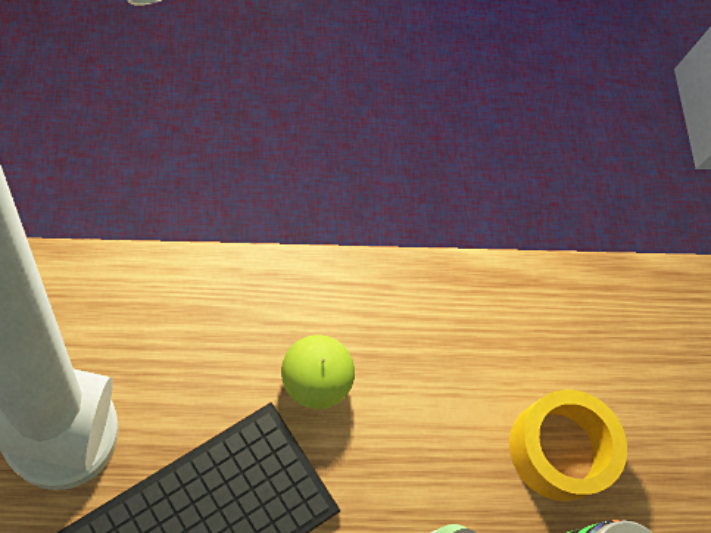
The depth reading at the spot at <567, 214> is 84 inches.
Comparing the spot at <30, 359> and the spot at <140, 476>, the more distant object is the spot at <140, 476>.
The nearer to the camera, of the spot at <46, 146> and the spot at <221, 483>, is the spot at <221, 483>.
